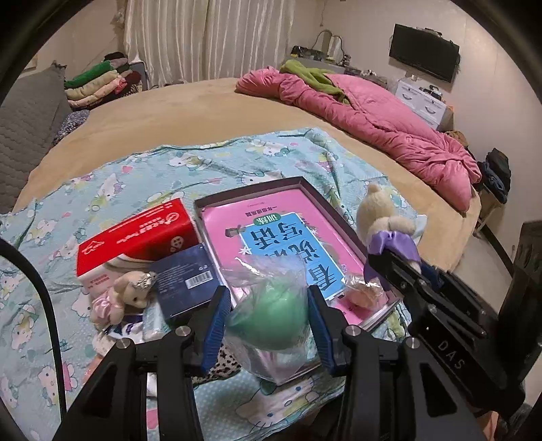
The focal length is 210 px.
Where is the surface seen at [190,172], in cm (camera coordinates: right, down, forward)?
(-18.4, -15.2, 44.7)

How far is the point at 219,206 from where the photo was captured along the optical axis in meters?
0.361

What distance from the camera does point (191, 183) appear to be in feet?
1.384

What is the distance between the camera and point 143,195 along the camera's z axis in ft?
1.272

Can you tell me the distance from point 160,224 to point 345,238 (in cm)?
29.5

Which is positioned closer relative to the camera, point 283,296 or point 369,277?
point 283,296

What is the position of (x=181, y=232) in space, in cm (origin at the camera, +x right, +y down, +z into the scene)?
(-10.6, -0.6, 23.5)

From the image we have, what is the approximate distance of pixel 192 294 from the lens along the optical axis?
0.205 meters

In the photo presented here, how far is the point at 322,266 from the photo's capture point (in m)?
0.313

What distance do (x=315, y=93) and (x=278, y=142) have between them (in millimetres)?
478

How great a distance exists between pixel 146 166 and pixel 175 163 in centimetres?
8.3

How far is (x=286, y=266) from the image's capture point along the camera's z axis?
0.114 m

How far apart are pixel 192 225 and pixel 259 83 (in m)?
1.002

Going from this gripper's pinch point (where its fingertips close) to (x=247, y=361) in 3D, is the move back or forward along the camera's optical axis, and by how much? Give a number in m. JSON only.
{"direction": "back", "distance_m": 0.023}

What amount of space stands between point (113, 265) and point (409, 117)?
1.124 metres

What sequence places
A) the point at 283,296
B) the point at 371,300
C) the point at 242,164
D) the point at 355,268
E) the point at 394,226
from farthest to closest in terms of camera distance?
1. the point at 242,164
2. the point at 355,268
3. the point at 371,300
4. the point at 394,226
5. the point at 283,296

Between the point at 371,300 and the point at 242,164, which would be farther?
the point at 242,164

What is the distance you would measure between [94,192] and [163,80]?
96.52 inches

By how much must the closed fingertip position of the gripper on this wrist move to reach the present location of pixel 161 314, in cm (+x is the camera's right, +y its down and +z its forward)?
(-11.3, 4.7, 5.7)

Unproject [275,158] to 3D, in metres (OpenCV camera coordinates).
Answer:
(0.018, -0.202, 0.510)

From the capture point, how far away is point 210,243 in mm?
320

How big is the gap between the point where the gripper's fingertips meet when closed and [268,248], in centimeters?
19.4

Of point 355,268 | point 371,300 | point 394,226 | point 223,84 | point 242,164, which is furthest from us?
point 223,84

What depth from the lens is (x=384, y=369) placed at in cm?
6.1

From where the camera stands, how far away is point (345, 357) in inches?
2.55

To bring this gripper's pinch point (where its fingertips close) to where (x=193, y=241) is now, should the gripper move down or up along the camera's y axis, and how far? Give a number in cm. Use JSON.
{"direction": "up", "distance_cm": 2.9}

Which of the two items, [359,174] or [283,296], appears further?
[359,174]
